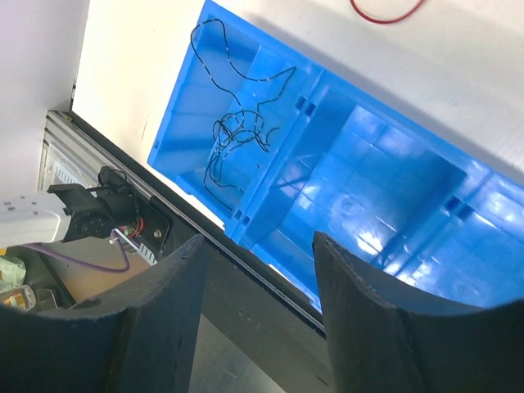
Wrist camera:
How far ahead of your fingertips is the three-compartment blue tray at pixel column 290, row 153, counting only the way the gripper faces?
150 millimeters
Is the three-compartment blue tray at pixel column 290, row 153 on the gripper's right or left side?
right
